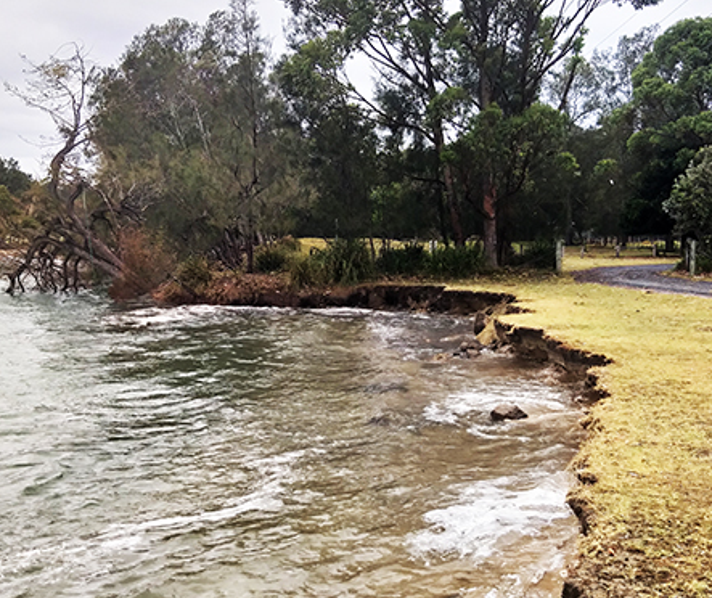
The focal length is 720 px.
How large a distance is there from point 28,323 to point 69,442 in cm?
1395

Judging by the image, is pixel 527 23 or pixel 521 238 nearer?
pixel 527 23

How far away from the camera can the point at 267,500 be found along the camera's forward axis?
20.3 ft

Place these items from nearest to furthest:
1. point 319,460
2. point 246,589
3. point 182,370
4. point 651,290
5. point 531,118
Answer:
point 246,589, point 319,460, point 182,370, point 651,290, point 531,118

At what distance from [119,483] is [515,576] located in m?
4.09

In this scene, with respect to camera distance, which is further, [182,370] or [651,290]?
[651,290]

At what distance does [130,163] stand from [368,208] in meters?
12.0

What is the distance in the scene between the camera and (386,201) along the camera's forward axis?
2773 centimetres

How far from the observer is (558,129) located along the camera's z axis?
949 inches

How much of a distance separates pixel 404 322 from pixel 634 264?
18.1 m

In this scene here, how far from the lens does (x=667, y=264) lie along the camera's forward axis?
33064 mm

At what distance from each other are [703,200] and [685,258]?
217cm

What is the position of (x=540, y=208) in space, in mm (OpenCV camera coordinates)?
(8225, -4031, 31801)

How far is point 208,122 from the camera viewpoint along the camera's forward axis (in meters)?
36.3

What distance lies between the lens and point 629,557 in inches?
144

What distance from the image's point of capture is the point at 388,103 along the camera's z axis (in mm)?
29016

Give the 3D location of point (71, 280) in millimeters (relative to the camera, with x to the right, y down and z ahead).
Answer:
(-13125, -801, 35298)

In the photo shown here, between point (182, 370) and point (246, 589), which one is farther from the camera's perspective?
point (182, 370)

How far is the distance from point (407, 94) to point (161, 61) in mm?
25367

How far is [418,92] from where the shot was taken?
28.5 meters

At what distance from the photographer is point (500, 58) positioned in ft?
91.0

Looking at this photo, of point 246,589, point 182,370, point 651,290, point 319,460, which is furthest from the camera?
point 651,290

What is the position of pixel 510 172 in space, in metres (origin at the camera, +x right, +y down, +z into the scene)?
(5.54, -4.51, 25.79)
